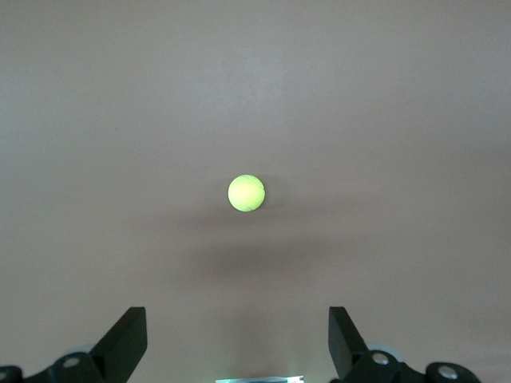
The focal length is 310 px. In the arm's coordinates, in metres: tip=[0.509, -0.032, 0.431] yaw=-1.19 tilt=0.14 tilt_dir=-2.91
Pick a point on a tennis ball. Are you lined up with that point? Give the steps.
Tennis ball: pixel (245, 193)
Going straight down, the gripper lands at: (256, 180)
Gap right in the picture ≈ -0.018 m
Gap up in the picture ≈ -0.019 m
Picture right, in the arm's axes = (cos(yaw), sin(yaw)) = (cos(-1.19), sin(-1.19)) = (0.372, -0.928)
Picture up, in the arm's axes = (-sin(yaw), cos(yaw)) = (0.928, 0.372)
Move = gap right · picture right + gap up · picture up = -0.018 · (0.372, -0.928) + (-0.019) · (0.928, 0.372) = (-0.024, 0.010) m
Goal = tip + move = (0.509, -0.032) + (-0.024, 0.010) = (0.485, -0.022) m
Distance to move = √((-0.024)² + 0.010²) = 0.026 m
Lined up (within 0.02 m)? 0.026 ≥ 0.02, so no
